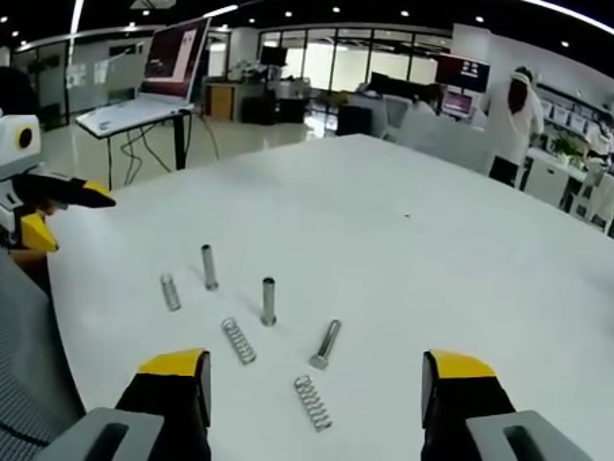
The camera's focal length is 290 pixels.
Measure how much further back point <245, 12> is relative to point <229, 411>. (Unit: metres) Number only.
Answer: 4.73
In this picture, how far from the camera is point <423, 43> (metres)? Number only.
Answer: 4.56
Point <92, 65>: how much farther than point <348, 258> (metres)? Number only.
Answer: 3.48
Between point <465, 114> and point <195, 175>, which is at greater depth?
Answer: point <465, 114>
